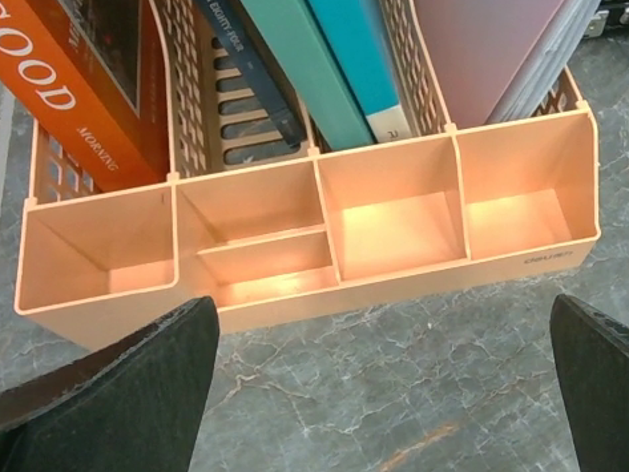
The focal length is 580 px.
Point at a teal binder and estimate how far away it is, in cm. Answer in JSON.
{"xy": [347, 132], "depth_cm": 32.5}
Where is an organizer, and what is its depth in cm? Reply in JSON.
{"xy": [305, 234], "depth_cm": 34.5}
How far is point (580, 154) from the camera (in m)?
0.352
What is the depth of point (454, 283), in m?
0.371
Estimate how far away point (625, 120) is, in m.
0.441
